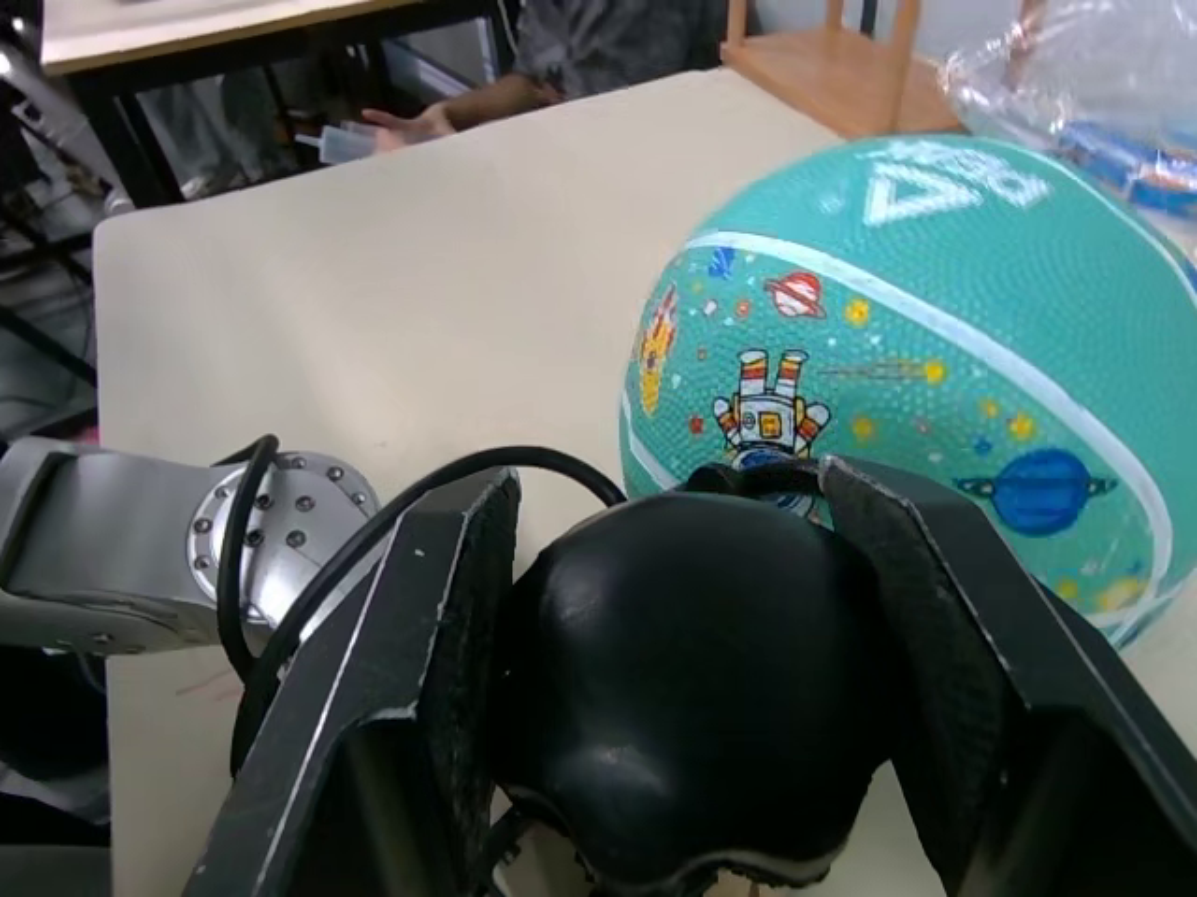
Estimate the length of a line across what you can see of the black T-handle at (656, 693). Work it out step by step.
Real size ≈ 4.2 cm
Opposite edges: (498, 685), (899, 706)
Size in the image = sqrt((899 - 498)^2 + (706 - 685)^2) = 402 px
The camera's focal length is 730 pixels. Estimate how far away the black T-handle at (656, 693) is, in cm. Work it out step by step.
Depth = focal length * real size / size in the image = 730 * 4.2 / 402 = 7.6 cm
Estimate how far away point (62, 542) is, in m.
0.22
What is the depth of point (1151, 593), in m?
0.18
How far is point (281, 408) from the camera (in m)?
0.43
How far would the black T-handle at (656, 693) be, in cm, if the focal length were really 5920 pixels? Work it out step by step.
Depth = focal length * real size / size in the image = 5920 * 4.2 / 402 = 61.9 cm
